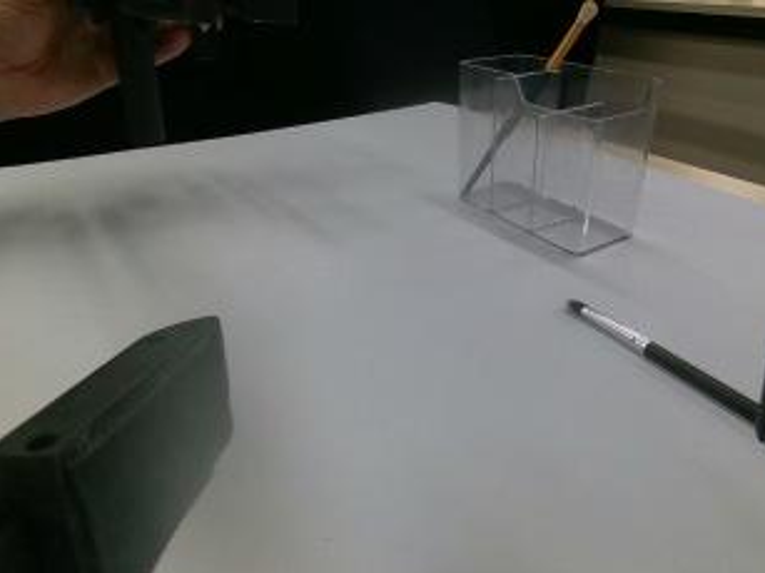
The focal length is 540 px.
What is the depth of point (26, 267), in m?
0.338
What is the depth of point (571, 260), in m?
0.338
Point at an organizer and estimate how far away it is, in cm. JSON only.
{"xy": [554, 125], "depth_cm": 31.8}
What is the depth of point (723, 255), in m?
0.343
